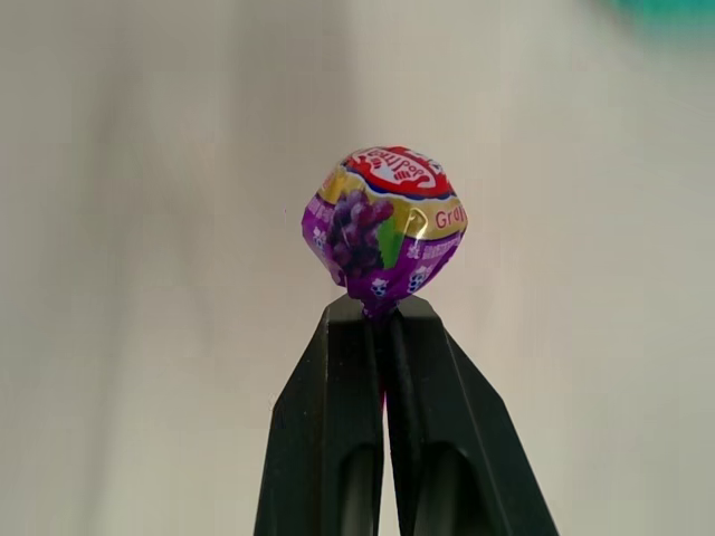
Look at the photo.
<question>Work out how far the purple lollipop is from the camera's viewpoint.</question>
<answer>About 7.3 centimetres.</answer>
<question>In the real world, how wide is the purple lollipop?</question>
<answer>About 2.8 centimetres.</answer>
